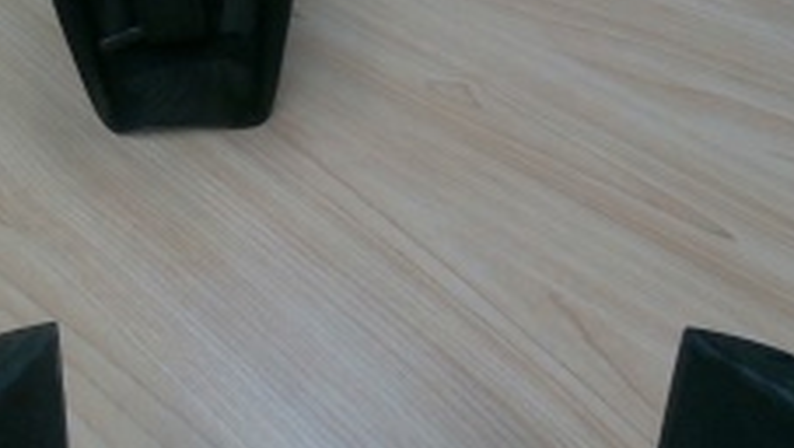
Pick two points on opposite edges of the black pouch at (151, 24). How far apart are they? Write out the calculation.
Real size: about 6.8 cm
Edge pixels: (61, 24), (288, 24)
Size in the image = 288 - 61 = 227 px
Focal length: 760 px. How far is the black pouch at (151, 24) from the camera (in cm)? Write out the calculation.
Distance from the camera = focal length * real size / size in the image = 760 * 6.8 / 227 = 22.8 cm
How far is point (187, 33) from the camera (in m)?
0.22
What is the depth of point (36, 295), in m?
0.21
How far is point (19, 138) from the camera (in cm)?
25.7
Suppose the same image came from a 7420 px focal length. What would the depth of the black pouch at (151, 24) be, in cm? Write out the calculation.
Distance from the camera = focal length * real size / size in the image = 7420 * 6.8 / 227 = 222.3 cm
